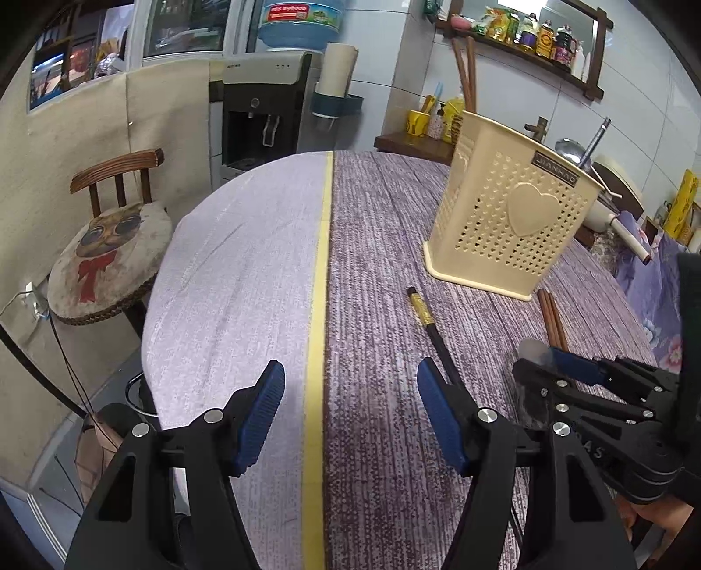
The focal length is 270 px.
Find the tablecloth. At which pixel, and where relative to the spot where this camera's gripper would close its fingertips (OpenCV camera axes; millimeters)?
(240, 286), offset (-88, -41, 70)

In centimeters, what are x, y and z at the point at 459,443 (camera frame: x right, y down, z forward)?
(3.2, 4.4, 6.7)

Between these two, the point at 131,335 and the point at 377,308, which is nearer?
the point at 377,308

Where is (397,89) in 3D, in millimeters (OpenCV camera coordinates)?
(158, -706, 718)

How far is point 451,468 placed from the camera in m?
0.126

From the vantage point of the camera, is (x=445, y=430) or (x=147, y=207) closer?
(x=445, y=430)

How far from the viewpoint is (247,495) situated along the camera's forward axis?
0.328 feet

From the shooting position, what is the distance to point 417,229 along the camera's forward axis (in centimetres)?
31.3

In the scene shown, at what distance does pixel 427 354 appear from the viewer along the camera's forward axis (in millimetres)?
185

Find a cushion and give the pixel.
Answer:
(110, 245)

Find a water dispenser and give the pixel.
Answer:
(263,119)

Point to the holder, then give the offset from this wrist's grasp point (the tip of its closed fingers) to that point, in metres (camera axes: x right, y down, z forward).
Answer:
[504,219], offset (0.131, -0.099, 0.067)

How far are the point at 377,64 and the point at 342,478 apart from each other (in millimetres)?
1001

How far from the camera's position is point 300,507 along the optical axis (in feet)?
0.334

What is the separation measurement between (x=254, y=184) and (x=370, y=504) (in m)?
0.377

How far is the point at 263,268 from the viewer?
22.0 cm

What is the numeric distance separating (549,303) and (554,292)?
0.165ft

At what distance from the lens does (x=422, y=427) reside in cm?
14.5

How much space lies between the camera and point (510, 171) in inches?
6.54

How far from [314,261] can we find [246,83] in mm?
741

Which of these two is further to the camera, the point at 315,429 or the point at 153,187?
the point at 153,187
